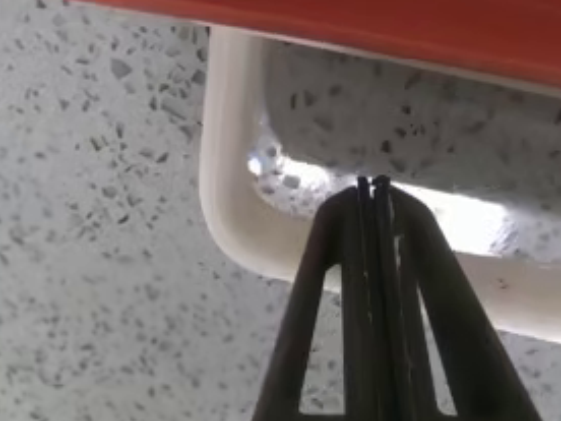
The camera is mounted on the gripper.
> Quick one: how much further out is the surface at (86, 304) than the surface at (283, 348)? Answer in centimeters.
Around 10.3 cm
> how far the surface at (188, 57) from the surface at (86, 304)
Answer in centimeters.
Around 7.9 cm
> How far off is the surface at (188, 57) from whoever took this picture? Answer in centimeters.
Around 15.6 cm
